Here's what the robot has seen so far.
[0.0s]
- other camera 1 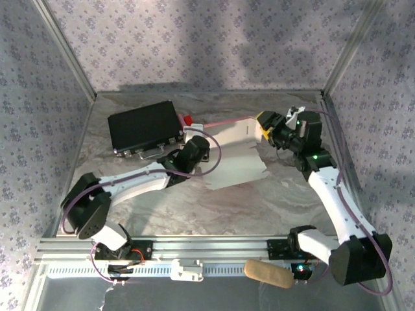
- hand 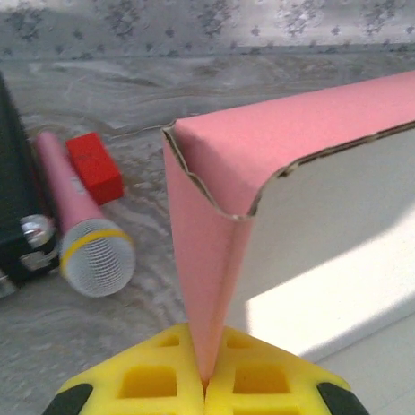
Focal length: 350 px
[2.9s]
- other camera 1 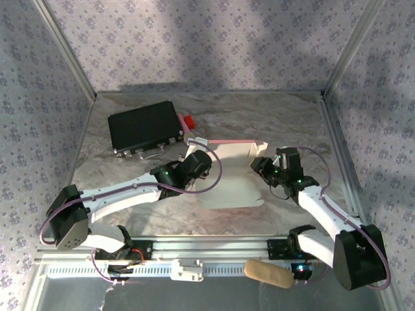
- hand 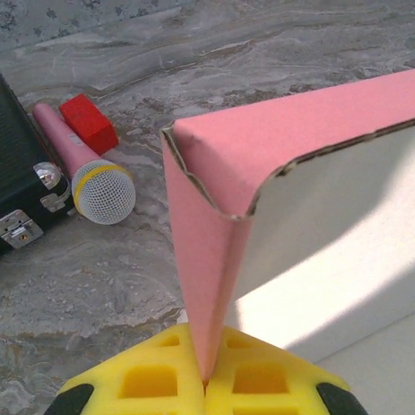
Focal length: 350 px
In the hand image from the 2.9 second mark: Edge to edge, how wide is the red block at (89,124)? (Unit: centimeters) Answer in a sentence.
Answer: A gripper closing on the red block at (89,124) needs an opening of about 3.2 centimeters.
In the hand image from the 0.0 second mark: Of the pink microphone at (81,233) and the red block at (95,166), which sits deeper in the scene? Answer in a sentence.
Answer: Comparing the red block at (95,166) and the pink microphone at (81,233), the more distant object is the red block.
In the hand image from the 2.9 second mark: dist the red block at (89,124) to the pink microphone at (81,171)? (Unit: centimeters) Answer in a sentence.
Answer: As the crow flies, the red block at (89,124) to the pink microphone at (81,171) is 7.5 centimeters.
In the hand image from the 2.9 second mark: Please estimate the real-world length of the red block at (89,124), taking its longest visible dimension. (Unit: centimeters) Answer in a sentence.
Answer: The longest visible dimension of the red block at (89,124) is 6.8 centimeters.
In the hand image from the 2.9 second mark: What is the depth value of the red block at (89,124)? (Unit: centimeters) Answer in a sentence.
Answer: The camera is separated from the red block at (89,124) by 33.8 centimeters.
